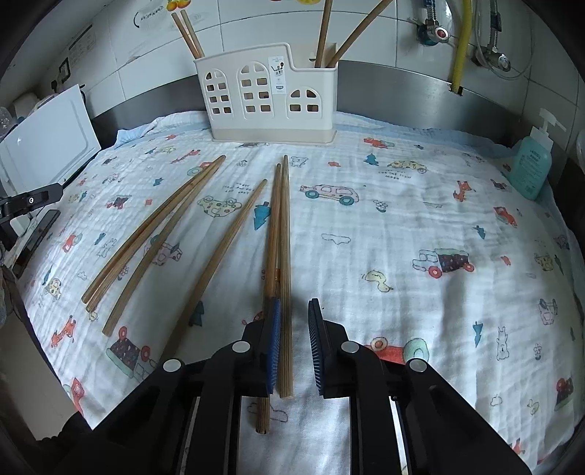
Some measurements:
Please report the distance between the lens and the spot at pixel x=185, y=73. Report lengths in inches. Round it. Depth: 14 inches.
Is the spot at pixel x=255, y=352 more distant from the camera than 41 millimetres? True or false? True.
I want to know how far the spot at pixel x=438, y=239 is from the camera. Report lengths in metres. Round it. Somewhere near 0.16 metres.
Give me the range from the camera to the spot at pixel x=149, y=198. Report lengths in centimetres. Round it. 23 centimetres or so.
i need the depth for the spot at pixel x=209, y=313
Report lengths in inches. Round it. About 5 inches from the camera.
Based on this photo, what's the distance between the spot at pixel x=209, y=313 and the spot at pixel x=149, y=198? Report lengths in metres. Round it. Looks like 0.18 metres.
